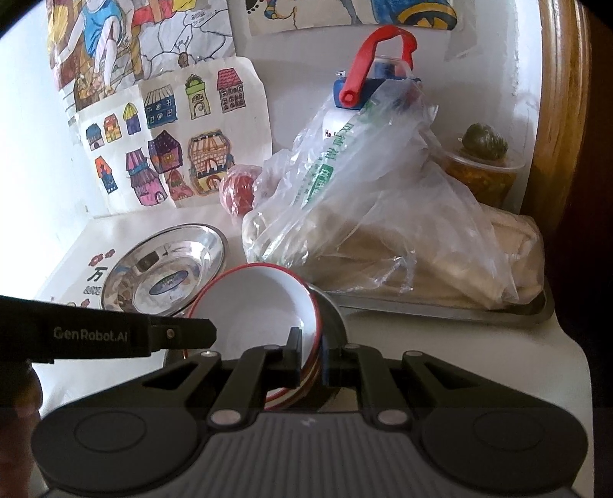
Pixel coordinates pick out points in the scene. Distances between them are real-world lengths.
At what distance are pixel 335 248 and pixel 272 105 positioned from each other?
243 mm

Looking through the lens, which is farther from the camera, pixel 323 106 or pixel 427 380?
pixel 323 106

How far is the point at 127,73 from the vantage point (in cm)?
29.5

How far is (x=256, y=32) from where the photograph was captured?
0.864ft

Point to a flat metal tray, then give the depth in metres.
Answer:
(441, 308), 0.213 metres

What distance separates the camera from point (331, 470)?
4.0 cm

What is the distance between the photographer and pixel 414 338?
212 millimetres

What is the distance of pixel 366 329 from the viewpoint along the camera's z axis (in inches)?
8.94

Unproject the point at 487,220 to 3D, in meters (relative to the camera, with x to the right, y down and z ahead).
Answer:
(0.152, -0.039, 0.206)

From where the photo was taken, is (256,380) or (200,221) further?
(200,221)

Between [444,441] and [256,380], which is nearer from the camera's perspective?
[444,441]

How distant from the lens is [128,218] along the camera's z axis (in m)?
0.463

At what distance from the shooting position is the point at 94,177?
433 millimetres

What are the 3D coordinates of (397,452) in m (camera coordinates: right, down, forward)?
(0.016, 0.035, 0.043)

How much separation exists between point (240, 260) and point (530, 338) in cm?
30.8

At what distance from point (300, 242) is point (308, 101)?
0.746 feet

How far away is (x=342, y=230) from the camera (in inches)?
8.51

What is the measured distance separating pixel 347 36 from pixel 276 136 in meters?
0.174
